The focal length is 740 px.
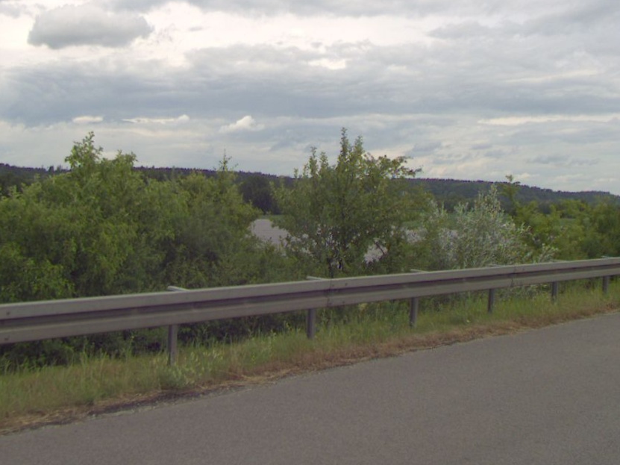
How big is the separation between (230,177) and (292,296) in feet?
27.0

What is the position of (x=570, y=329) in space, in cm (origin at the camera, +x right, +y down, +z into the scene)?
(320, 115, 985)

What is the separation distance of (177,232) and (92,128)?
2.12m

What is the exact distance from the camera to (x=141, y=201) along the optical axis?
1050 centimetres

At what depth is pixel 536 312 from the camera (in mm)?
10647

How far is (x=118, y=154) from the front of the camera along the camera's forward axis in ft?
35.2

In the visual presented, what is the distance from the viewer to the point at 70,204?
10.2 metres

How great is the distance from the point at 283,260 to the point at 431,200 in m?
7.17

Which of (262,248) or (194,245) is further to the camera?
(262,248)

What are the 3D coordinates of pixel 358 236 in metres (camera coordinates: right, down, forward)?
(0.96, 0.06, 15.69)

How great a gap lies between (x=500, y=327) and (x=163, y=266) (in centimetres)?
532

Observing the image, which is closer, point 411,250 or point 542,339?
point 542,339

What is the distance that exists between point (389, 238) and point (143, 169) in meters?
5.79

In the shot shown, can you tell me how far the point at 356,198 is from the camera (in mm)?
15006

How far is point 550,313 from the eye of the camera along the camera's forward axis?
10783 millimetres

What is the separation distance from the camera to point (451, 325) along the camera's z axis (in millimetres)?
9222

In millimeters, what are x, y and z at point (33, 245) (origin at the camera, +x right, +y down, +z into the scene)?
(-3649, 177, 9409)

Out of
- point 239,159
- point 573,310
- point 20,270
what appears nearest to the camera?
point 20,270

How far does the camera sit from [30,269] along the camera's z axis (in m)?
8.72

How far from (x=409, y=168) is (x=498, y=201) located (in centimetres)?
371

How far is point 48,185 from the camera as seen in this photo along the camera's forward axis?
35.8ft

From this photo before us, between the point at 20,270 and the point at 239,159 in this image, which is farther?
the point at 239,159

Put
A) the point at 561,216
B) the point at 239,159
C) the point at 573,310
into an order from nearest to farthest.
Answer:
the point at 573,310 → the point at 239,159 → the point at 561,216
